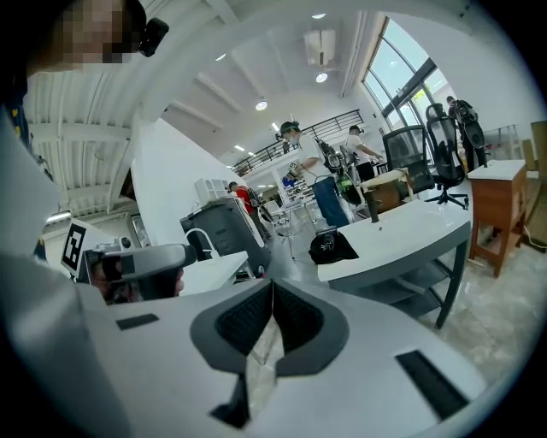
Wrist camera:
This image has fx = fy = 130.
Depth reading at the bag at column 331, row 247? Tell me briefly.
52 cm, roughly.

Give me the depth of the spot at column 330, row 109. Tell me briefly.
Approximately 473 cm.

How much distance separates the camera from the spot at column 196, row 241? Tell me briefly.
147 cm or so.

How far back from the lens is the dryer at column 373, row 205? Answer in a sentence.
The depth is 59 cm.

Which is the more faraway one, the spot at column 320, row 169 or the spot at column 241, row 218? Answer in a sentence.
I think the spot at column 241, row 218.

